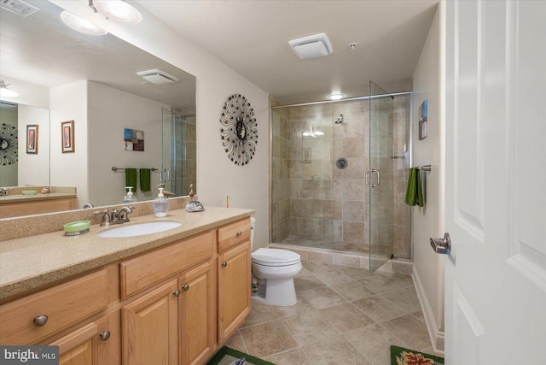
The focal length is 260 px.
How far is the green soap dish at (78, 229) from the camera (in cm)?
126.0
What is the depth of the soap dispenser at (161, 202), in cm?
178.0
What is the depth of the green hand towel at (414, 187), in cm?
233.2
